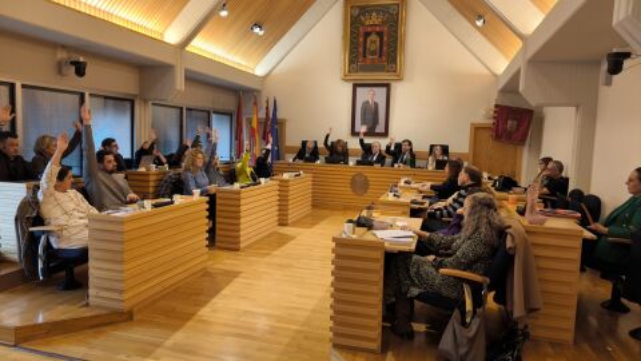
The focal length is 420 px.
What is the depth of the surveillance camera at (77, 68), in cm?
568.0
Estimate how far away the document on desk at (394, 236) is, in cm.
310.5
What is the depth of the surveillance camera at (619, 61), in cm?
431.6
